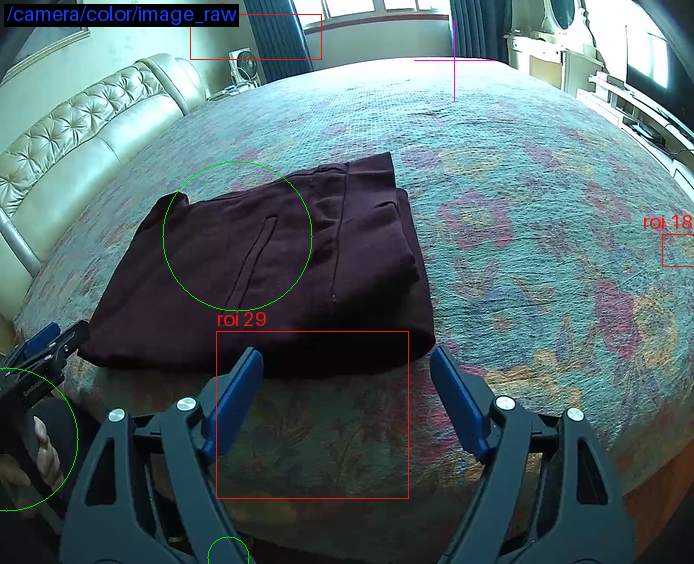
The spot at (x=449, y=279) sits 17.6 cm from the camera.
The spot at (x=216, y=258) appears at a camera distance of 19.0 cm.
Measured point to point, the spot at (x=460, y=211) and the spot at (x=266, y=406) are 22.0 cm apart.
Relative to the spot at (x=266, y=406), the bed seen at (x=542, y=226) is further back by 5.5 cm.
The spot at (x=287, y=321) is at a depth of 13.2 cm.
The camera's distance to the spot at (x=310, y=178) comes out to 22.2 cm.
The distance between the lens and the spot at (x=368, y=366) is 13.9 cm.
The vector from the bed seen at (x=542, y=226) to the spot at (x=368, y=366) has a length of 19.7 cm.
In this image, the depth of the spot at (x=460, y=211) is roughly 22.1 cm.
